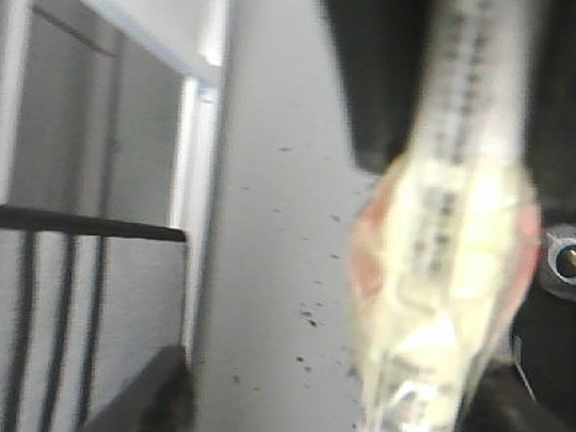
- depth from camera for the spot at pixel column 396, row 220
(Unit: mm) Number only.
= 92
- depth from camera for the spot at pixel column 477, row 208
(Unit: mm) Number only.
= 86
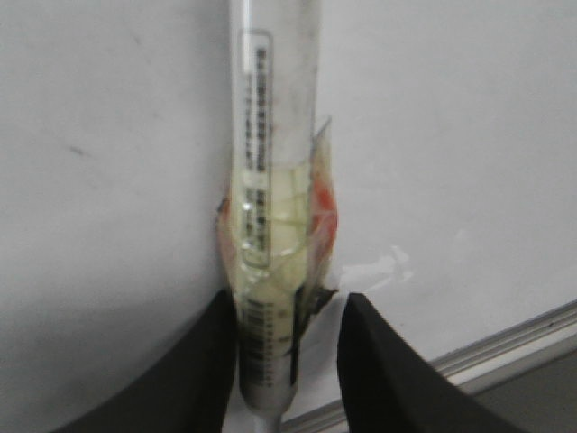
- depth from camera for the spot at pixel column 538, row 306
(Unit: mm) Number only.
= 154
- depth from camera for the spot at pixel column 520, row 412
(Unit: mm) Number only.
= 166
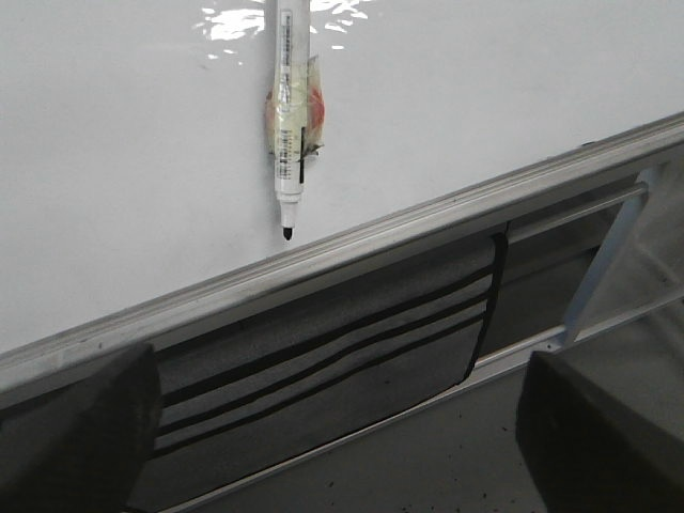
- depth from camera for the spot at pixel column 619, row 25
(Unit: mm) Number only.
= 305
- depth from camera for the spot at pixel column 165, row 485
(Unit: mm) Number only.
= 519
